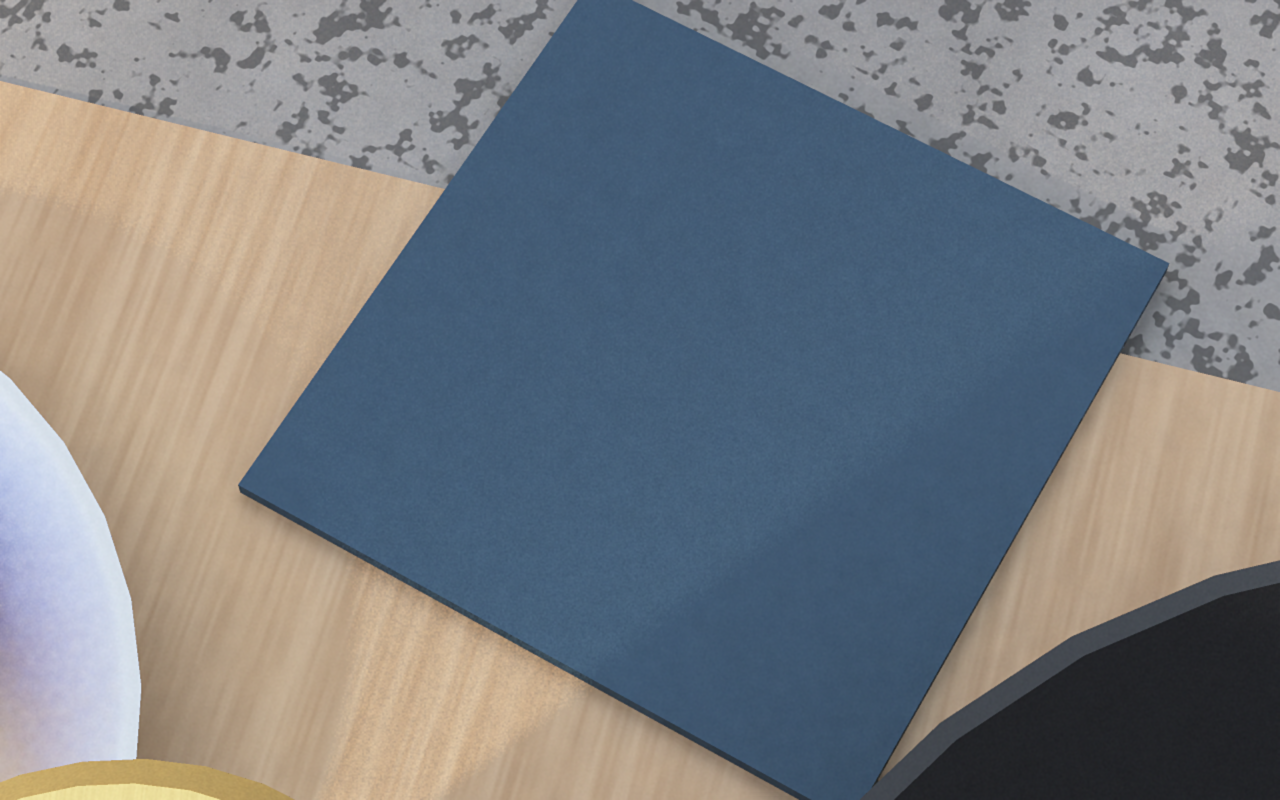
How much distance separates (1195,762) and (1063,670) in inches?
1.21

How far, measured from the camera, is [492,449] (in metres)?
0.432

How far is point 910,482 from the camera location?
0.430 m

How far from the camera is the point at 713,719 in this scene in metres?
0.414

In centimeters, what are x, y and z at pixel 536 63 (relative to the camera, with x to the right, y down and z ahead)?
(-1.6, -5.3, 46.2)

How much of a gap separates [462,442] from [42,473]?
0.203ft

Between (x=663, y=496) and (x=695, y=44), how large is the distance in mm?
79

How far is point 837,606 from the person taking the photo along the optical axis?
422 millimetres

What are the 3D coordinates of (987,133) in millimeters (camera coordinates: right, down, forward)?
(55, -42, 461)

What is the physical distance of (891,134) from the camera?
45.6 cm

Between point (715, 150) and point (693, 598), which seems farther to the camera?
point (715, 150)

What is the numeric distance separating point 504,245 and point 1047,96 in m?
0.091

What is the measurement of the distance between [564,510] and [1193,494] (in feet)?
0.306

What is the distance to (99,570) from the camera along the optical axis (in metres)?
0.404

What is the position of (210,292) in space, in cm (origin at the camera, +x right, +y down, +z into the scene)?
(-6.6, -1.6, 44.7)

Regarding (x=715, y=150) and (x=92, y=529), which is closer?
(x=92, y=529)

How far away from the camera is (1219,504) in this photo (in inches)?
17.02

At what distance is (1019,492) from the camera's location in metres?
0.430

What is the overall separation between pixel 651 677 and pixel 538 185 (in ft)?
0.271

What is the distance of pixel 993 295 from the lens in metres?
0.444

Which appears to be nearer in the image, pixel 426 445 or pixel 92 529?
pixel 92 529
